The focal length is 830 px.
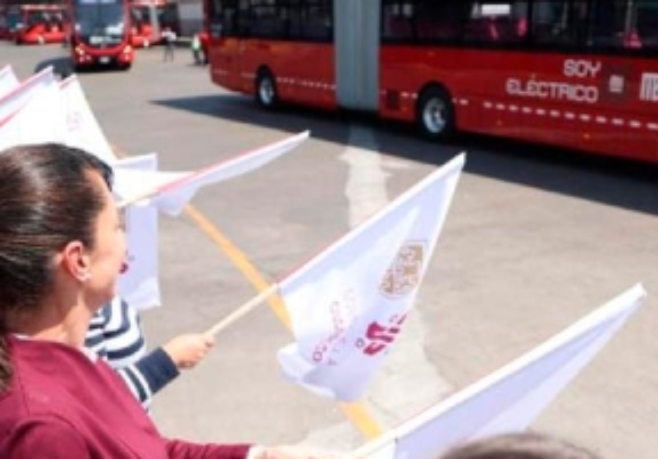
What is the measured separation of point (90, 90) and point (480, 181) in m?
16.1

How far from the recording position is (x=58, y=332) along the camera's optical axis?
1.81 metres

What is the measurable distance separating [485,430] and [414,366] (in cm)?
344

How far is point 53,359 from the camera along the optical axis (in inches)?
66.6

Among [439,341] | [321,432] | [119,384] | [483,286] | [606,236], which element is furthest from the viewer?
[606,236]

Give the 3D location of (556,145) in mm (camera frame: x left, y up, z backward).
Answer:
(-3086, 1121, -11867)

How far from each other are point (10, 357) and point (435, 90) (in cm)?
1264

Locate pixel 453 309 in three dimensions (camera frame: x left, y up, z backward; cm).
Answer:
(-94, -62, -638)

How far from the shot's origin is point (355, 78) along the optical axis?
1555cm

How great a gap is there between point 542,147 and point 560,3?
2.47 meters

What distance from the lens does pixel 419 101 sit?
14180 mm

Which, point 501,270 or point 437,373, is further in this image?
point 501,270

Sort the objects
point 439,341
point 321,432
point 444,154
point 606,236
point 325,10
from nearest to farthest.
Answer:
point 321,432
point 439,341
point 606,236
point 444,154
point 325,10

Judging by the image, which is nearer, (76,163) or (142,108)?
(76,163)

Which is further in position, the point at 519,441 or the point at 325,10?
the point at 325,10

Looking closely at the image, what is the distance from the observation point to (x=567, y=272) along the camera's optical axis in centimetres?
720

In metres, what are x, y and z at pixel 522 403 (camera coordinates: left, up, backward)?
(-0.46, -0.42, -2.02)

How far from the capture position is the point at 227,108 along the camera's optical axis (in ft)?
63.4

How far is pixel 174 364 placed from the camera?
2683 mm

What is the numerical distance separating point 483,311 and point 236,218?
4016 mm

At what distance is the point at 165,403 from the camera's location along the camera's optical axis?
4.90m

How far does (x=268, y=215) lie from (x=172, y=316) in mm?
3287

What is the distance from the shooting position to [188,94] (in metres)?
22.2
